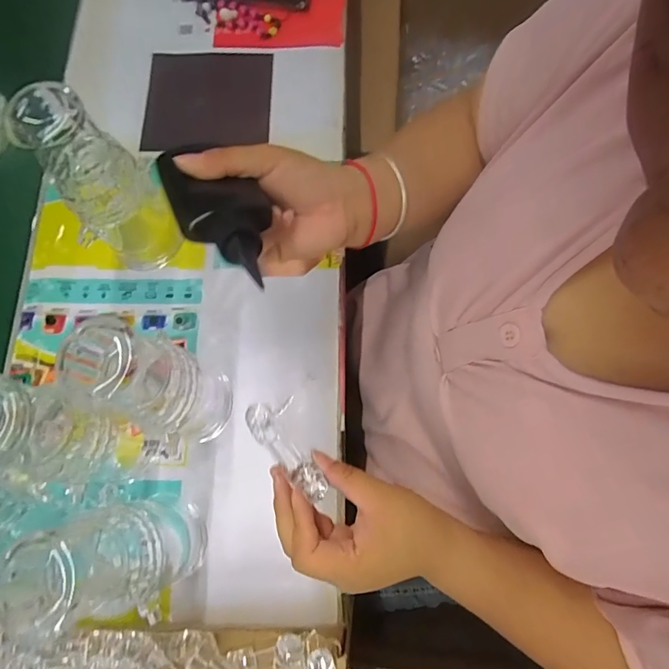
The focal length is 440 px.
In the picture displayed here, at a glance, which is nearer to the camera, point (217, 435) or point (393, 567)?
point (393, 567)

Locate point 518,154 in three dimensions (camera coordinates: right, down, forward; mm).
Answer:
(122, -118, 290)

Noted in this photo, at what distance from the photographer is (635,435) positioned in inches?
8.48

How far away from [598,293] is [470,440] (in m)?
0.13

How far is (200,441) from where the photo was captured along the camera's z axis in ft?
1.37

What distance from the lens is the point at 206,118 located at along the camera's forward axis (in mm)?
558

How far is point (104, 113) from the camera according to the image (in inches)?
20.70

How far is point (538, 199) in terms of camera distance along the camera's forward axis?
0.880 ft

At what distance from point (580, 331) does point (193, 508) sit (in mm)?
352

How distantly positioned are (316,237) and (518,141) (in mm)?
151

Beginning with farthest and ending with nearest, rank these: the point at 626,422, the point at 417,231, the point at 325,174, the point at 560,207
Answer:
1. the point at 417,231
2. the point at 325,174
3. the point at 560,207
4. the point at 626,422

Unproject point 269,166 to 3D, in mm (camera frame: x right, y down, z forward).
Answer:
(-42, -109, 292)

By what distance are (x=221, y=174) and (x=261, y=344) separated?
0.660 ft

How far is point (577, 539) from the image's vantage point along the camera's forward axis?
252mm

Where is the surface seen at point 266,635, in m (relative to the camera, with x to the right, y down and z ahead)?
(-0.058, 0.257, 0.367)

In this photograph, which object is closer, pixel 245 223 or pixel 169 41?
pixel 245 223

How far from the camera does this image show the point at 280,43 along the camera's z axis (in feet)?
1.85

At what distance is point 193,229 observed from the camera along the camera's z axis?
258 millimetres

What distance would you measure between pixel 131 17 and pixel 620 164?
0.62m

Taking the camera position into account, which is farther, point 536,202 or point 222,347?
point 222,347

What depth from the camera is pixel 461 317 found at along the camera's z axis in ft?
1.01

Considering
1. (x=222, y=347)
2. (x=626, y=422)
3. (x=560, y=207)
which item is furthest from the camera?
(x=222, y=347)

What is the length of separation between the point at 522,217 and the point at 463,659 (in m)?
0.46
